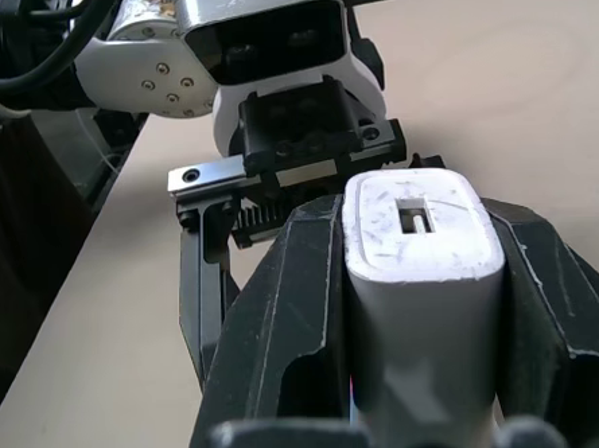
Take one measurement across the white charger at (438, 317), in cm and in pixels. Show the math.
Actual size ≈ 2.0 cm
Endpoints: (351, 317), (498, 317)
Size in pixels = 498 - 351 = 147 px
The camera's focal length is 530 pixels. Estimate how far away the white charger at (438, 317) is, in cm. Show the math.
Depth = focal length · actual size / size in pixels = 530 · 2.0 / 147 = 7.2 cm
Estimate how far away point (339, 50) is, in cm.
15.7
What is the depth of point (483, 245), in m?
0.073
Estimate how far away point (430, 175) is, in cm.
8.8
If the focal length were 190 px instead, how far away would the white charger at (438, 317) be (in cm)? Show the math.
Depth = focal length · actual size / size in pixels = 190 · 2.0 / 147 = 2.6 cm
